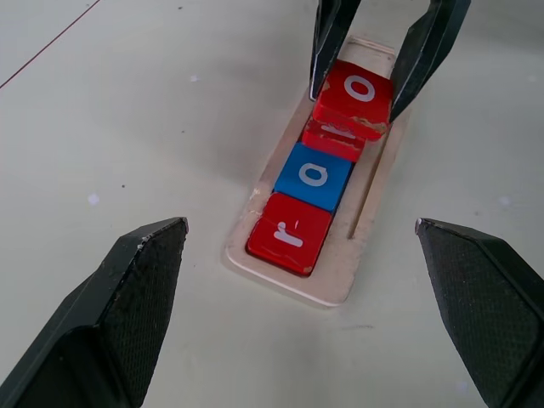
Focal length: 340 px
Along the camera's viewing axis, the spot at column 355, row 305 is 6 inches out.
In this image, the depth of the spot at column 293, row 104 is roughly 8 inches.
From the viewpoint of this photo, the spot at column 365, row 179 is 7 inches away.
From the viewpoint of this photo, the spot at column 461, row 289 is 3 inches away.
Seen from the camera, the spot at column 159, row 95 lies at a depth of 8 inches.
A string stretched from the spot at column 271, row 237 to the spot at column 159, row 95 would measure 5 inches.
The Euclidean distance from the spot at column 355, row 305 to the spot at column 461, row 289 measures 3 inches.
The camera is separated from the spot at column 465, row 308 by 3 inches.
